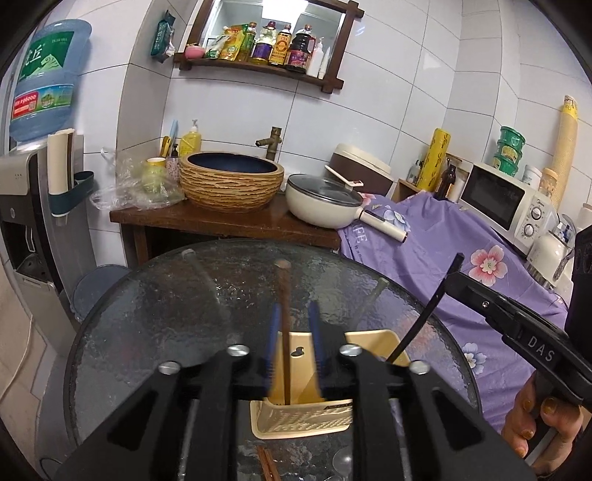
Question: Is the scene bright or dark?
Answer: Bright

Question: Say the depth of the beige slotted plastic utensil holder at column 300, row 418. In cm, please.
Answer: 15.8 cm

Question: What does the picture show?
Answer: A gripper reaches toward a beige plastic basket on a round glass table in a tiled kitchen, with cookware, bottles and appliances around it.

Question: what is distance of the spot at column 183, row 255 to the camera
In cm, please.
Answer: 48.7 cm

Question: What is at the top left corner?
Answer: It is a large blue water bottle on a dispenser.

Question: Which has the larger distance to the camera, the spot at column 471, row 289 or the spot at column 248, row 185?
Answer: the spot at column 248, row 185

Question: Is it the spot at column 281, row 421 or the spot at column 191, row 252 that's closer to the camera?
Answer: the spot at column 281, row 421

